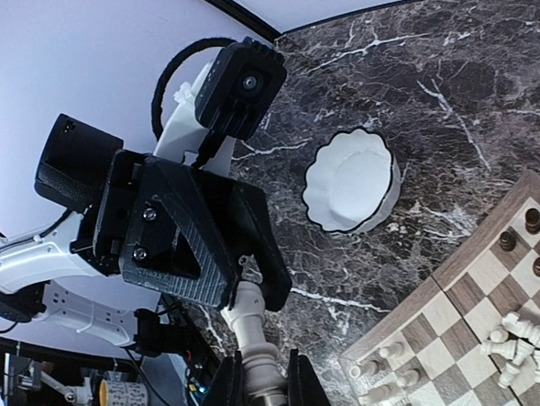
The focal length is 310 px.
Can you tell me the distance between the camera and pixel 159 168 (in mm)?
145

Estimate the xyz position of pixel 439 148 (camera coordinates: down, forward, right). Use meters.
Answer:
(-0.065, 0.332, 0.201)

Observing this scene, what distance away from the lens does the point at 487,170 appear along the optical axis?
27.9cm

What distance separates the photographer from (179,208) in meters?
0.13

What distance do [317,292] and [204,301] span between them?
1.046 feet

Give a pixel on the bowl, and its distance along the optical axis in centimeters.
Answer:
[350, 186], 41.2 centimeters

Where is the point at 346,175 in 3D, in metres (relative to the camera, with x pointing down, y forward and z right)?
(-0.037, 0.423, 0.105)

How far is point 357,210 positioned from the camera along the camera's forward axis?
1.284 feet

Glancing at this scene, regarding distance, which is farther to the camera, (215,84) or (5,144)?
(5,144)

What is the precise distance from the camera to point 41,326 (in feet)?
1.99

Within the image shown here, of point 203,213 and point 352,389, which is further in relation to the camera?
point 352,389

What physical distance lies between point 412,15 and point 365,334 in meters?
0.48

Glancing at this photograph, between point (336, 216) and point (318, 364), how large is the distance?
19.6 cm

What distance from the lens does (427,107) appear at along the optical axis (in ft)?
1.18

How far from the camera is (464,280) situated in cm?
24.7

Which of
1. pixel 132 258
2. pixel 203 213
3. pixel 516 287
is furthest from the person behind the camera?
pixel 516 287

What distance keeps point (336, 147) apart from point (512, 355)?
0.33 metres

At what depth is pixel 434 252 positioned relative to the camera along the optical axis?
30.4 cm
